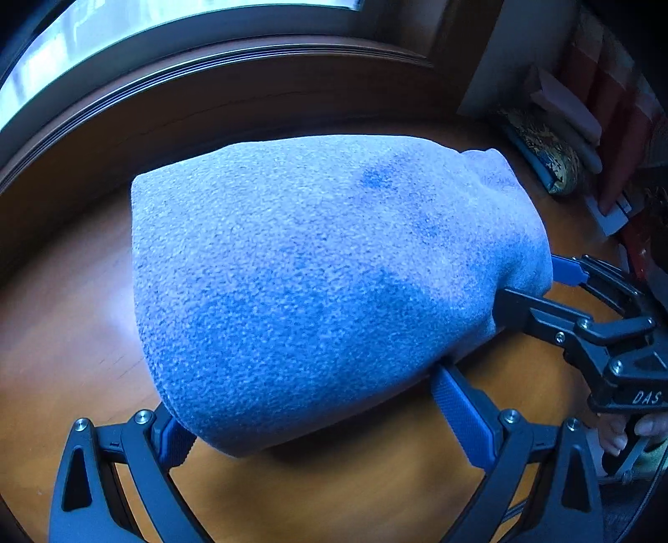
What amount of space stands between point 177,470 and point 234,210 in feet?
0.441

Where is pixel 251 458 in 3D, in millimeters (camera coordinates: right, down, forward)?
(-40, 89, 106)

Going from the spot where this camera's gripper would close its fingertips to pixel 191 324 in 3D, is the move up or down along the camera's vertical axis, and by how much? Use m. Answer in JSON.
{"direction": "up", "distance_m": 0.025}

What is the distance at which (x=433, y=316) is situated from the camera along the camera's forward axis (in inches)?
3.29

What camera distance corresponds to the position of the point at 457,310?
0.086m

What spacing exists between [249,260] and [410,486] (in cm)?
14.1

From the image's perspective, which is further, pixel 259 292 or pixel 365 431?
pixel 365 431

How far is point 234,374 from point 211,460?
84 mm

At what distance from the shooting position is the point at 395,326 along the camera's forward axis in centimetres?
8.0

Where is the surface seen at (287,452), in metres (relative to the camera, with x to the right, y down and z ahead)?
(-0.022, 0.085, 0.110)

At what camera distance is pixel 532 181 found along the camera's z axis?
0.872 feet

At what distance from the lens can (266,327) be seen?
6.7 centimetres

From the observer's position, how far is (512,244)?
10.1 centimetres

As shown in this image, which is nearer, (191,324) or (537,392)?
(191,324)

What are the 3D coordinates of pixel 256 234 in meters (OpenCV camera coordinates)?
(-0.021, -0.015, 0.071)

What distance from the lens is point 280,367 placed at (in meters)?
0.067

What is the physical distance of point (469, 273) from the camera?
92mm

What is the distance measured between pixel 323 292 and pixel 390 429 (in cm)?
9.6

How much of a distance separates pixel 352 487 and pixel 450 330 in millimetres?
99

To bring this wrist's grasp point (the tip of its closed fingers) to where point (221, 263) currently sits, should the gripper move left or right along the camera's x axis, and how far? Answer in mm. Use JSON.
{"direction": "left", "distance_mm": 30}

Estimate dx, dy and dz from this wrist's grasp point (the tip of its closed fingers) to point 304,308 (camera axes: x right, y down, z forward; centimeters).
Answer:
(-0.7, -2.9, -6.0)

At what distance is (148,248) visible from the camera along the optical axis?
2.42 inches

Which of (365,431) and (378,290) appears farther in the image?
(365,431)

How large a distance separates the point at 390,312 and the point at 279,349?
0.118ft

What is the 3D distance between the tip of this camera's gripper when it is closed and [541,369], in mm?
170
